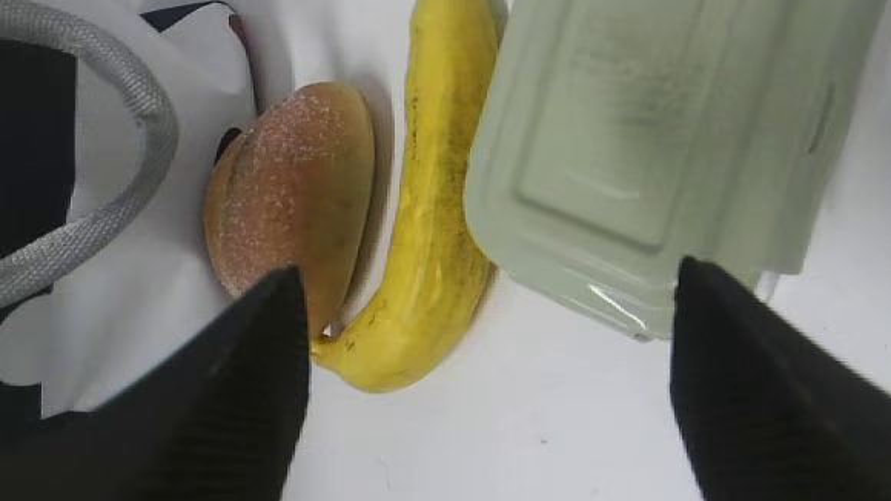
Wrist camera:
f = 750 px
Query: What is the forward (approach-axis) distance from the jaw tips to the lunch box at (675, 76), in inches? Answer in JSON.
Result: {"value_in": 4.1}
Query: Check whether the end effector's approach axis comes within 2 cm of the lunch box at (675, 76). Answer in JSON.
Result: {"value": false}
